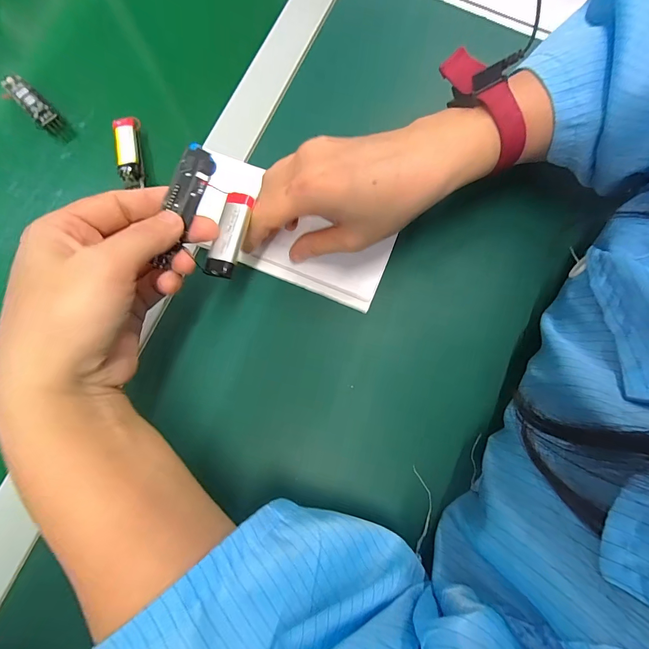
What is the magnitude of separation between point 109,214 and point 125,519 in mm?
145

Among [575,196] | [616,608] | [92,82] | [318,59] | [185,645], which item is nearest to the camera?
[616,608]

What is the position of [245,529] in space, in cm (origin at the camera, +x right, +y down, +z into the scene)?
(-3.8, 9.8, 16.4)

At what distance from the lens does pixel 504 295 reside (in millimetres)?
267

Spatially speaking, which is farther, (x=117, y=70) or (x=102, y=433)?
(x=117, y=70)

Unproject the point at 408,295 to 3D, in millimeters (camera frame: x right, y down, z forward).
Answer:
(64, -22, 262)

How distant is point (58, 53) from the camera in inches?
24.33

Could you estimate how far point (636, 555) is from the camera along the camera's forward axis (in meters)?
0.112

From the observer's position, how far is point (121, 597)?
13.4 cm

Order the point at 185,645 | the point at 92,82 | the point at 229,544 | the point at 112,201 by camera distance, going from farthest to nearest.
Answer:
the point at 92,82
the point at 112,201
the point at 229,544
the point at 185,645

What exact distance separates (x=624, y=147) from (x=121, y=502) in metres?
0.328

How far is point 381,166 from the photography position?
0.190 metres

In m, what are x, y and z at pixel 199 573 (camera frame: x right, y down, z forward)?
(-0.052, 0.104, 0.144)

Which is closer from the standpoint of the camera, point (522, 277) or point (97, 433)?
point (97, 433)

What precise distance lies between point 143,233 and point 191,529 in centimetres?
14.0

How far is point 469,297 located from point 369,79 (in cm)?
29.8

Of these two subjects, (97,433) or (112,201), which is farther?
(112,201)

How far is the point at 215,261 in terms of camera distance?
0.647ft

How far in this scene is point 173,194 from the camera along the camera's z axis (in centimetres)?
19.0

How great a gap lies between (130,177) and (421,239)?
0.781 ft

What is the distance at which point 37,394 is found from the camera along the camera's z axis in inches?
5.25

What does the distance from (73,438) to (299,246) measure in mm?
169

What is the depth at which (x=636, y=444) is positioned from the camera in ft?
0.404
